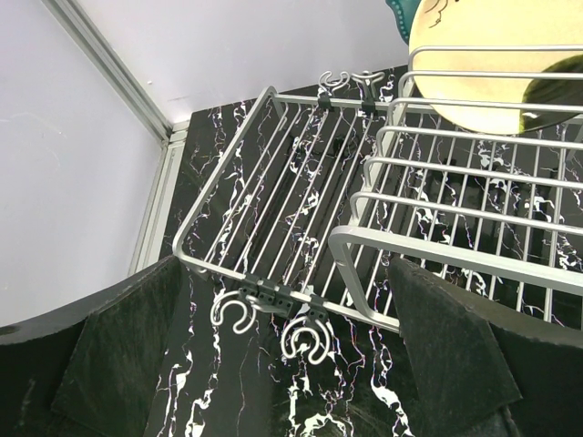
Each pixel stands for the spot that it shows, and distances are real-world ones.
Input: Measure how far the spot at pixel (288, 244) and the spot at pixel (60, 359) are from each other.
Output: About 42.8 centimeters.
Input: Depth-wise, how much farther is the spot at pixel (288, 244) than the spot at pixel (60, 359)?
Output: Depth difference is 42.6 centimeters.
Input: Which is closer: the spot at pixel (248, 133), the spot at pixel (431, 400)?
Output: The spot at pixel (431, 400) is nearer the lens.
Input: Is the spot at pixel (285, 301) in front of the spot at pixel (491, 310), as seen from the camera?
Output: No.
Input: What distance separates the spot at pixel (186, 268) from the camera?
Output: Looks like 51.7 centimeters.
